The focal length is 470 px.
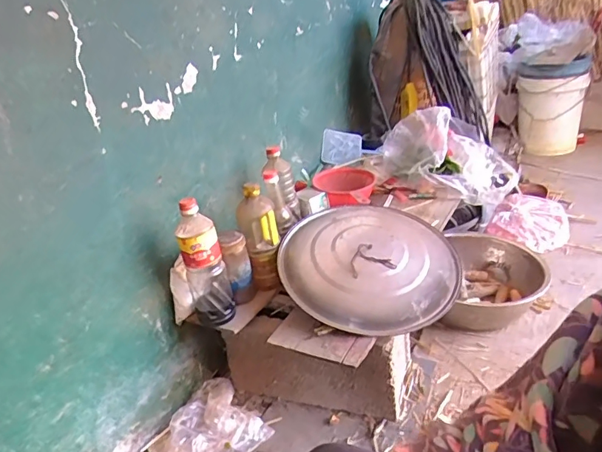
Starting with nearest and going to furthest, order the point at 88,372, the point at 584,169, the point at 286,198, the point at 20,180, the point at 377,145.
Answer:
the point at 20,180 → the point at 88,372 → the point at 286,198 → the point at 377,145 → the point at 584,169

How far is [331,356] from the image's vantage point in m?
0.843

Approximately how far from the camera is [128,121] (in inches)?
34.28

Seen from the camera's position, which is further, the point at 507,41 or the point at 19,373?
the point at 507,41

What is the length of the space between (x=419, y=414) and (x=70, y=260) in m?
0.722

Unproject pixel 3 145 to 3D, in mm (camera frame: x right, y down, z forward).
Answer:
(-419, -113, 669)

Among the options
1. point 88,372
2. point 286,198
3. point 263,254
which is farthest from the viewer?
point 286,198

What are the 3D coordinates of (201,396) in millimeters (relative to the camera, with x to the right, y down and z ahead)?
(-225, 384, 1071)

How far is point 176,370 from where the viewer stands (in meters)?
1.052

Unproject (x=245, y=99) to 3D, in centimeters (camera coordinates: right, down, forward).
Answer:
(-13.6, -30.8, 116.3)

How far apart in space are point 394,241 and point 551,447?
0.777 metres

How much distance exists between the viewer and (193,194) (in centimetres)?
105.1

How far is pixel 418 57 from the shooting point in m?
1.345

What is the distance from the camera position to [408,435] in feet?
3.041

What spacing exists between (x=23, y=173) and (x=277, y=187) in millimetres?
531

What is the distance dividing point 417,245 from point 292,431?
463 mm

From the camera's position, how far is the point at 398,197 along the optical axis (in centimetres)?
132.7

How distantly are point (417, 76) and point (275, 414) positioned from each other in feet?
3.320

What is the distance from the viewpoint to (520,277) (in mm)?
1265

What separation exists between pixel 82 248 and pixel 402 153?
923 mm

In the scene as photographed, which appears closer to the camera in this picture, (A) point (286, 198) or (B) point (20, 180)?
(B) point (20, 180)

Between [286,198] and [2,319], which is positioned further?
[286,198]

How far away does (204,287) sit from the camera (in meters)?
0.933
